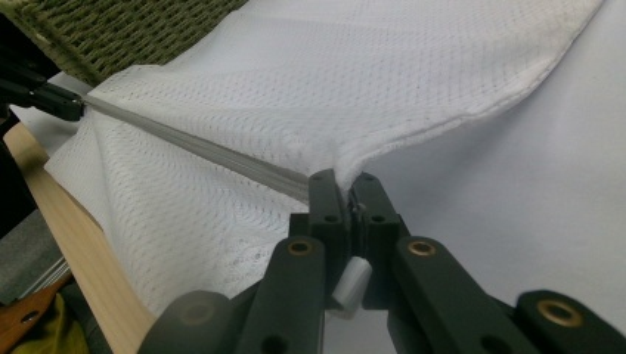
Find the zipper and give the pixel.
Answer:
(200, 148)

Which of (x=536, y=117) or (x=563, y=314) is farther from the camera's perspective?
(x=536, y=117)

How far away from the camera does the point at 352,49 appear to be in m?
0.295

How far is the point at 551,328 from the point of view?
0.162ft

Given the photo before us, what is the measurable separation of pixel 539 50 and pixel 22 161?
56.3 cm

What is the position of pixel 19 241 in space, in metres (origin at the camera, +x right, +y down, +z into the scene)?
(-1.318, 0.292, 1.436)

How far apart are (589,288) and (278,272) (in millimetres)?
144

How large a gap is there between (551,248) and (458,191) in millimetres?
49

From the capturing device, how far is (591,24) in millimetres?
215

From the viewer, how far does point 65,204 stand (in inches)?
12.49

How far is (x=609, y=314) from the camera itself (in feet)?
0.416

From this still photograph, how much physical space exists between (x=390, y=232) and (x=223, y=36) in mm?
402

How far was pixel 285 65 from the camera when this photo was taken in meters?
0.316

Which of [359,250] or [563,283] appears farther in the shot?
[563,283]

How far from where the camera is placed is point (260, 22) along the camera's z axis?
1.293 feet

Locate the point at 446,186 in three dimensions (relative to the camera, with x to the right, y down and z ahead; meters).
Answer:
(0.076, 0.006, 0.181)

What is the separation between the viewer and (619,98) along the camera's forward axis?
0.582 feet

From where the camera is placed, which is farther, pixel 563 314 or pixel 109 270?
pixel 109 270
